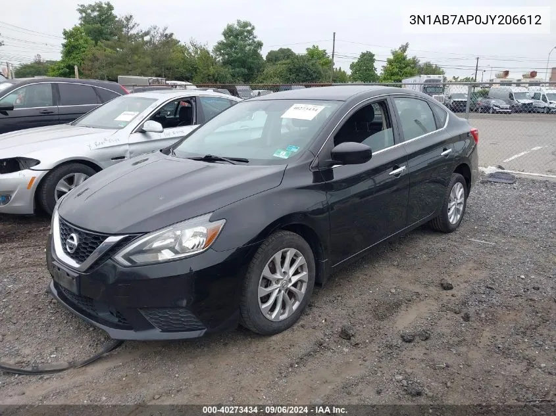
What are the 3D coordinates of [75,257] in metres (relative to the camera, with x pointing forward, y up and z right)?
(2.85, -0.31, -1.24)

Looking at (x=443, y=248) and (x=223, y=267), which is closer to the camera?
(x=223, y=267)

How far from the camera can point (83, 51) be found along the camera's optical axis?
54.7m

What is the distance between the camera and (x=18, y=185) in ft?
17.0

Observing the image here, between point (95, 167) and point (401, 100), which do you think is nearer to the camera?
point (401, 100)

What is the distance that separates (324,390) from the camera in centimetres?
264

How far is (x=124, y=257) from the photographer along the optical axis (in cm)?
265

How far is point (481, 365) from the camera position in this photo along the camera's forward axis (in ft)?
9.37

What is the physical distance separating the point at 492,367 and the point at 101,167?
4786 millimetres

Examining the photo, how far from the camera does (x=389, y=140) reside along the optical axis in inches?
161

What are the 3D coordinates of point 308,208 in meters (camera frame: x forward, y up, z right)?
(3.20, 0.00, 0.21)

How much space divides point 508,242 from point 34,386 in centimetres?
458

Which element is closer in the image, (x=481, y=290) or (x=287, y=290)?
(x=287, y=290)

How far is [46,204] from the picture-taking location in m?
5.35

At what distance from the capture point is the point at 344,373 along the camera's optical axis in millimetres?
2785

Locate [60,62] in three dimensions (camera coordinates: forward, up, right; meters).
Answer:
(58.22, 18.22, -27.20)

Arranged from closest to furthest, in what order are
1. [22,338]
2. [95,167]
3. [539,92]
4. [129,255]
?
[129,255] < [22,338] < [95,167] < [539,92]

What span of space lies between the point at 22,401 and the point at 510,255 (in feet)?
14.2

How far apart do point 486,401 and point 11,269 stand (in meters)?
4.05

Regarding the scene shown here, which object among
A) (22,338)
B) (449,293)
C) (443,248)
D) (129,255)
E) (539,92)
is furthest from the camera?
(539,92)

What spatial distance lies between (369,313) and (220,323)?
126 centimetres

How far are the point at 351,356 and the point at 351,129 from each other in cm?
178

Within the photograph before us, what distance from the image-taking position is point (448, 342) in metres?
3.11
